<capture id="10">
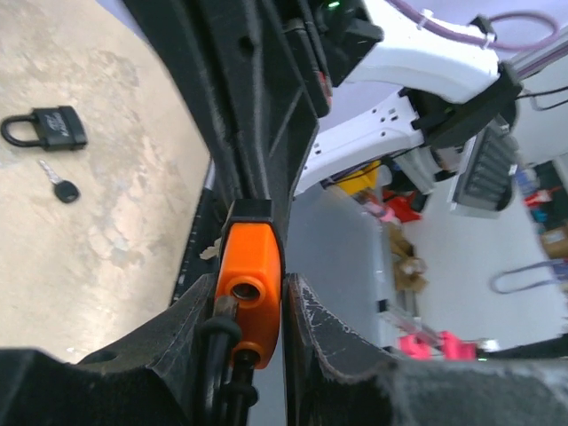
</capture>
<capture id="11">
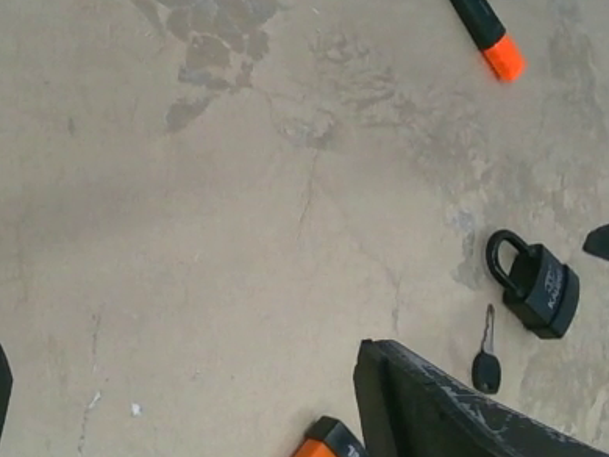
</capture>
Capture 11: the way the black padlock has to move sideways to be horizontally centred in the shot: left.
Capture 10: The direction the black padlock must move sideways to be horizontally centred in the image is right.
